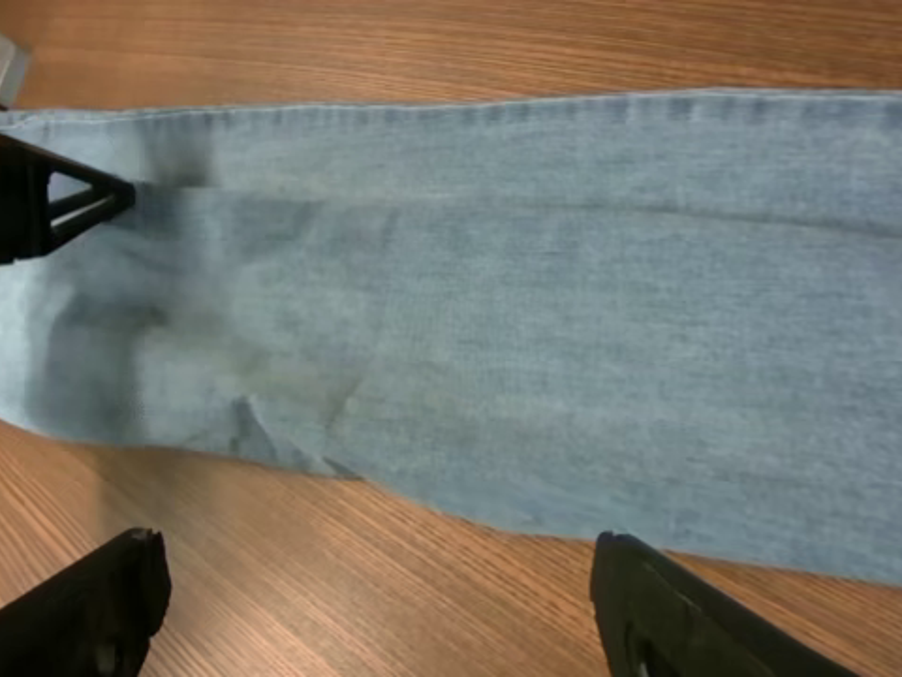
the jeans near (574, 283) forward separation from fingertips along the tool axis (m) ... 0.186
the jeans near (574, 283) lateral side relative to the gripper ... right
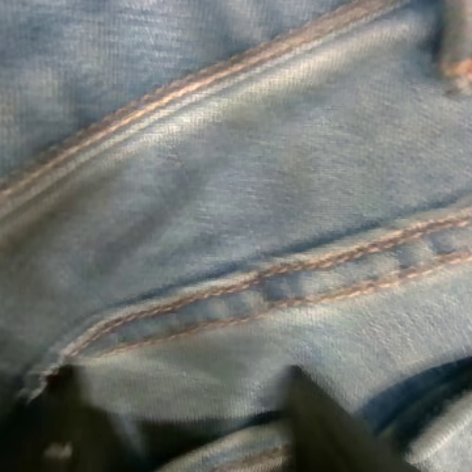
the denim near (160, 197) forward separation from fingertips along the tool axis (m) ... 0.024
